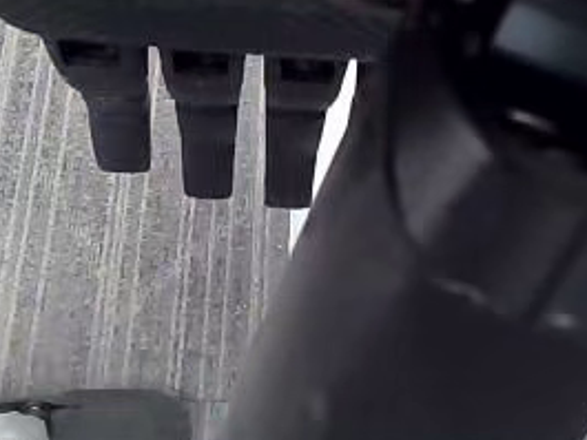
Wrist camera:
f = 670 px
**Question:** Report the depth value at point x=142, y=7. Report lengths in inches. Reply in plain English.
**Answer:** Measured from the camera, point x=142, y=7 is 2.8 in away.

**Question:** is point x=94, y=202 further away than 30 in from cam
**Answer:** no

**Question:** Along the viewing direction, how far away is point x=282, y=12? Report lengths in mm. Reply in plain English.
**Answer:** Along the camera's viewing axis, point x=282, y=12 is 69 mm out.

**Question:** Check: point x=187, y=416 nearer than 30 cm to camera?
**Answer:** no

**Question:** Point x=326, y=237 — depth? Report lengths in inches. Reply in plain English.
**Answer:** In camera coordinates, point x=326, y=237 has a depth of 2.5 in.

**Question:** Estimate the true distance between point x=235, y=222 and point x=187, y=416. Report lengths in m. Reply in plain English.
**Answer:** From point x=235, y=222 to point x=187, y=416 it is 0.178 m.

